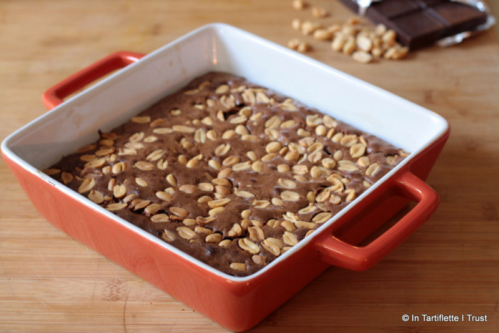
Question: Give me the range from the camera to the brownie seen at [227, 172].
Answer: 640 mm.

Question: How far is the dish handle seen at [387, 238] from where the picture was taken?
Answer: 545 mm.

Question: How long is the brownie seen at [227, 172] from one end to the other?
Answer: 261 mm.

